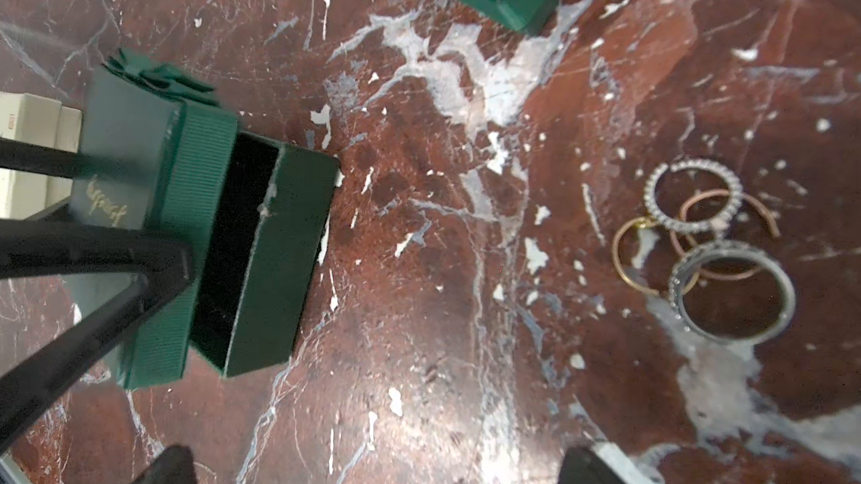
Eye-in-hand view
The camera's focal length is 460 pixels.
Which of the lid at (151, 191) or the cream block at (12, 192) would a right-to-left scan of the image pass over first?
The lid.
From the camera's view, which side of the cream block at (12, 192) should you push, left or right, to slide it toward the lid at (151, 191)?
Left.
